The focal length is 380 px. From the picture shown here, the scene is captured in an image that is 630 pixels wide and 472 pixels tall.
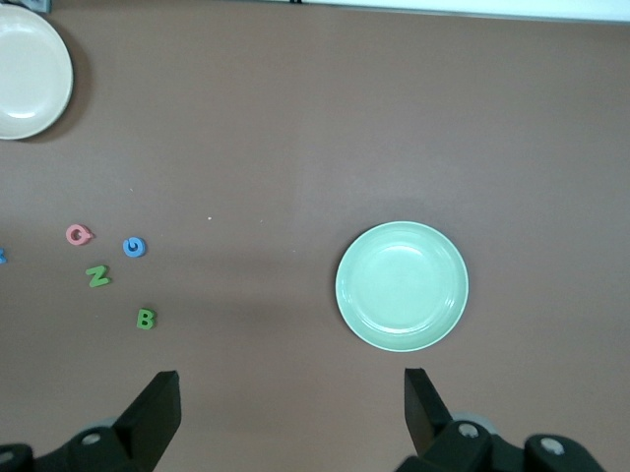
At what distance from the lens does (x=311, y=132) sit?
58.5 cm

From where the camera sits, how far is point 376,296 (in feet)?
1.931

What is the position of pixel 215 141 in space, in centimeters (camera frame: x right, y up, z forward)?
(-15.9, 15.0, 59.1)

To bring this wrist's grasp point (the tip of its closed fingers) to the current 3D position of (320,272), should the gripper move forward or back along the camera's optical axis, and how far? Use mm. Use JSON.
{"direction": "forward", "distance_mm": 432}

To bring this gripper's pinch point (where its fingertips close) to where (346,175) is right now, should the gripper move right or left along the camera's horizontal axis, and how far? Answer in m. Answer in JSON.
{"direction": "right", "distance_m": 0.056}

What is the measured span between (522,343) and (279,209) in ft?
1.419

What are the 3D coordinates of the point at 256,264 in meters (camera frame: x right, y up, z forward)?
(-0.096, -0.042, 0.599)

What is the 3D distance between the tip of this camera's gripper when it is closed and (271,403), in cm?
49.5

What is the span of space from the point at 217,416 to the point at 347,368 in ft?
0.744

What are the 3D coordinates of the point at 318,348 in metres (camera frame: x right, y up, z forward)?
(0.002, -0.176, 0.602)

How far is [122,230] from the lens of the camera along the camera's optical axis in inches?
23.77

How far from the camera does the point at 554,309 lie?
58.5 cm

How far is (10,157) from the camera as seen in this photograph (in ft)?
1.983

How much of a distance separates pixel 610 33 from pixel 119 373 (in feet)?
3.028

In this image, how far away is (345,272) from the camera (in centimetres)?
58.1

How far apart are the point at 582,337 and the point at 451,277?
0.227 meters

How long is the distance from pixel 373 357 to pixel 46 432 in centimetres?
55.3

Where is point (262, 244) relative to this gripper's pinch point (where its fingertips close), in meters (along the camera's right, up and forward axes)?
(-0.075, 0.049, 0.433)

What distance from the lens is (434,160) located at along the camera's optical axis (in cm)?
58.0

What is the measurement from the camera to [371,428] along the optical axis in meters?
0.605

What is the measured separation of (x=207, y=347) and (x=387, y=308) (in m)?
0.293

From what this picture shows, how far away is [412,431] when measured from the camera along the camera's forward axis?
13.4cm
